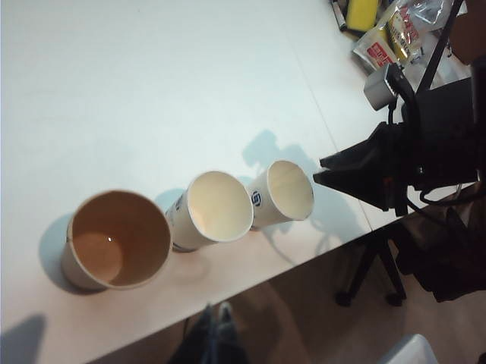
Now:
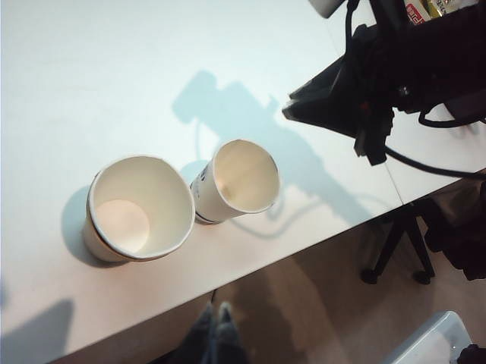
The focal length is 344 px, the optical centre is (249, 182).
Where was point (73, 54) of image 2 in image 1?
[57, 86]
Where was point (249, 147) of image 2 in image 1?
[225, 178]
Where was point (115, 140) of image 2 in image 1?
[95, 169]
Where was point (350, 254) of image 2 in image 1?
[325, 277]
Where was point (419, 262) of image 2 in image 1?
[391, 285]
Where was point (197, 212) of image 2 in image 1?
[173, 242]
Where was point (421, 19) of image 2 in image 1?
[386, 57]
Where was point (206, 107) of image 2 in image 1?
[185, 137]
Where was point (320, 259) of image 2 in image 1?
[295, 282]
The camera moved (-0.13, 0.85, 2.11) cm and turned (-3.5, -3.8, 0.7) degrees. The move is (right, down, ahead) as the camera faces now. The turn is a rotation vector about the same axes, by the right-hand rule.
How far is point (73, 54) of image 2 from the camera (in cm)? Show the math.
Same point in image 1: (57, 86)
Lens distortion: small
Corrected for the turn = (57, 86) rotated by (3.5, 3.8, -0.7) degrees = (81, 69)
Shift in y = 69 − 54 = 15 px
Pixels from centre = 69 − 182 = -113 px
Depth = (focal length × move down − pixels from centre × move ahead) / shift = (344 × 0.85 − (-113) × 2.11) / 15 = (292.4 − (-238.43)) / 15 = 530.83 / 15 = 35.4 cm
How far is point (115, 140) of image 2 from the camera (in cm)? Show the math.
Same point in image 1: (95, 169)
Lens distortion: small
Corrected for the turn = (95, 169) rotated by (3.5, 3.8, -0.7) degrees = (121, 150)
Shift in y = 150 − 140 = 10 px
Pixels from centre = 150 − 182 = -32 px
Depth = (focal length × move down − pixels from centre × move ahead) / shift = (344 × 0.85 − (-32) × 2.11) / 10 = (292.4 − (-67.52)) / 10 = 359.92 / 10 = 36.0 cm
